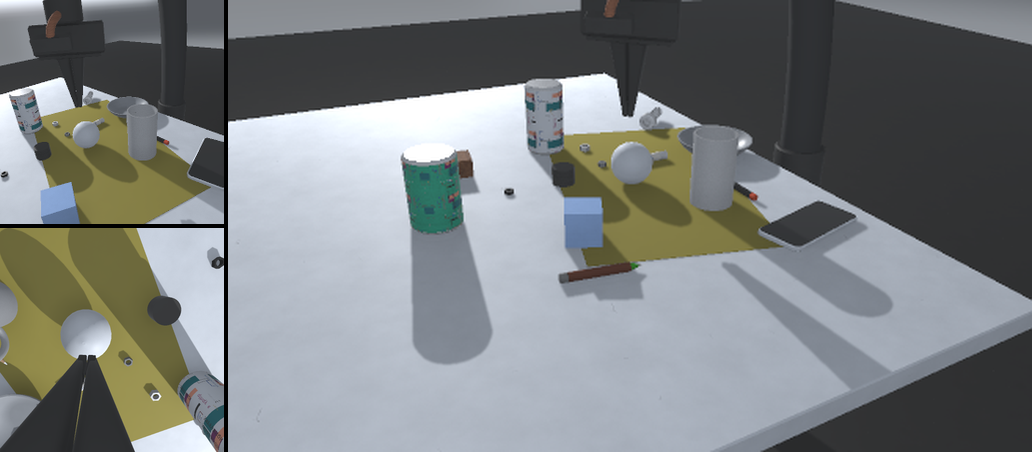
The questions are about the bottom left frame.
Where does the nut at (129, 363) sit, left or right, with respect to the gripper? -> Right
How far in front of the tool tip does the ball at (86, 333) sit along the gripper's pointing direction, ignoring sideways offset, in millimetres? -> 48 millimetres
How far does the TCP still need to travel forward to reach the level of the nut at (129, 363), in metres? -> 0.109 metres
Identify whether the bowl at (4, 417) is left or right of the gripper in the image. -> Left
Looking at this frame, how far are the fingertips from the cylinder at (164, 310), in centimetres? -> 13.2 centimetres
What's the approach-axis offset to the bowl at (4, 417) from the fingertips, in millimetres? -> 105 millimetres
